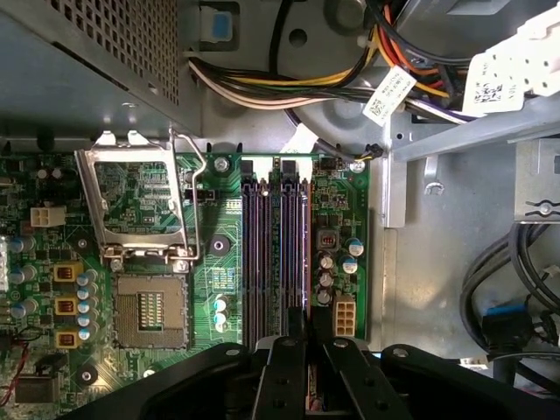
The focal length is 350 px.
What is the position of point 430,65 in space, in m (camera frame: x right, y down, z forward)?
(0.078, -0.077, 0.178)

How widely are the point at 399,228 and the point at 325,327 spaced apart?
0.093 metres

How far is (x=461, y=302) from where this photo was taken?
0.199m

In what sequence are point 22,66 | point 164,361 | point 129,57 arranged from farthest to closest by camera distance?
point 164,361
point 129,57
point 22,66

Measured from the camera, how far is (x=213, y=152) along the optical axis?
18.4 centimetres

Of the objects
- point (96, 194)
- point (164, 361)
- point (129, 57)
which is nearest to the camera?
point (129, 57)

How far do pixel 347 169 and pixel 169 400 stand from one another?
0.451 feet

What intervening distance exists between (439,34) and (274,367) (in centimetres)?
14.5

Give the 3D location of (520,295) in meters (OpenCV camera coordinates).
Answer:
(0.142, 0.048, 0.202)

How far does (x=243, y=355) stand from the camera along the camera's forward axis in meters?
0.105

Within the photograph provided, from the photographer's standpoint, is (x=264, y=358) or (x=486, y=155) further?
(x=486, y=155)

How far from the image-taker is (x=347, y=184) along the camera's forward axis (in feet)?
0.609

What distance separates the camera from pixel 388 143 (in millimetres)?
189

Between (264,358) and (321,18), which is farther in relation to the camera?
(321,18)

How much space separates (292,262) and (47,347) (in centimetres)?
14.7

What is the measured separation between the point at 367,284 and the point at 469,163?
0.093 m

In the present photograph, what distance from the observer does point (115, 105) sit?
0.118m

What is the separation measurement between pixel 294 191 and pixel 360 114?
61 millimetres

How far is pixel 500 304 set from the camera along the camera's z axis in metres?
0.204

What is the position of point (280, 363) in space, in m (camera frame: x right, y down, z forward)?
(0.000, 0.043, 0.100)

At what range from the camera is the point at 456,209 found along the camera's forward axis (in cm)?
20.2

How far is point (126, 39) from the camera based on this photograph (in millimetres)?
101

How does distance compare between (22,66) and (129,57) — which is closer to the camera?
(22,66)
